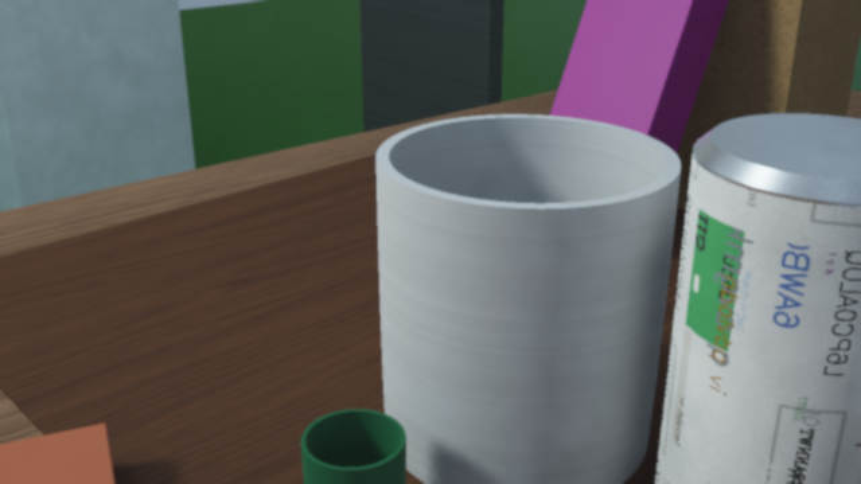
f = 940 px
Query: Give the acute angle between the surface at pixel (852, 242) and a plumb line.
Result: 0 deg
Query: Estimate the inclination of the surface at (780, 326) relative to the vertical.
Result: 0 deg
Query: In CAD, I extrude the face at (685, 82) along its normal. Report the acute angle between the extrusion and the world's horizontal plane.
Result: 0 deg
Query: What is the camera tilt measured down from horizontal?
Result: 23 deg
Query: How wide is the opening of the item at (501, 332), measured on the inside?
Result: 0.087 meters
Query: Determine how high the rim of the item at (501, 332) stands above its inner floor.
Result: 0.098 meters
